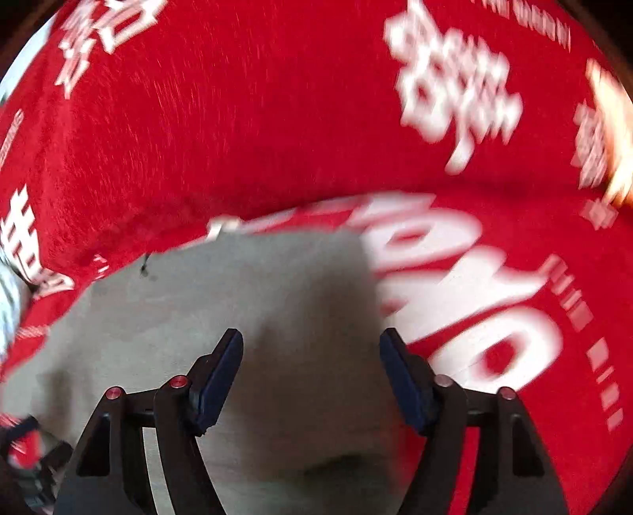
Camera-to-spot at pixel (425, 192) range? Roughly is fine. approximately 26 centimeters
which of the spot at pixel (361, 159) and the spot at pixel (254, 459) does the camera see from farther away the spot at pixel (361, 159)
Using depth, how far is the spot at pixel (425, 192) from the spot at pixel (249, 276)? Roughly is fine. approximately 22 centimeters
Determine whether the spot at pixel (375, 443) or the spot at pixel (249, 276) is closer to the camera. the spot at pixel (375, 443)
For this image, determine the depth of the spot at pixel (146, 193). Roughly is fine. approximately 21 centimeters
Estimate depth: the spot at pixel (169, 193). Roughly is fine. approximately 22 centimeters
how far the spot at pixel (146, 193) from the spot at pixel (375, 443)
Roughly is fine. approximately 29 centimeters
Distance, the spot at pixel (361, 159) to the spot at pixel (254, 459)? Roughly is fine. approximately 25 centimeters
